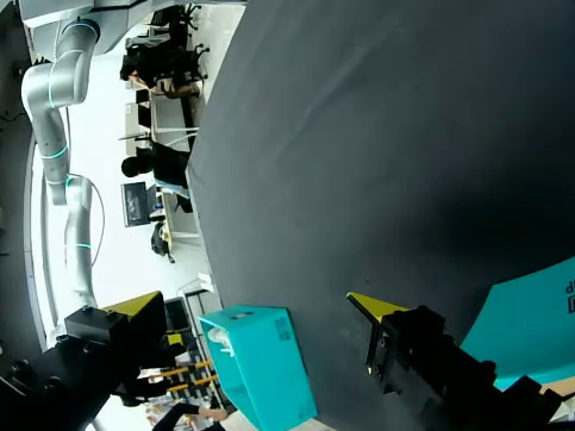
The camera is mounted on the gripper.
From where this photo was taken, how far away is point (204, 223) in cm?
Point (204, 223) sits about 98.8 cm away.
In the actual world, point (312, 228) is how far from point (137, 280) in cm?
Estimated: 302.5 cm.
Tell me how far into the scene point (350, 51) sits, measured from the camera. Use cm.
26.7 cm from the camera.
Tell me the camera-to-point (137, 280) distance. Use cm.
Depth: 264.4 cm.
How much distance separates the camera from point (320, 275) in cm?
Maybe 40.8 cm.
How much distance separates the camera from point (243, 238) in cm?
Roughly 66.4 cm from the viewpoint.
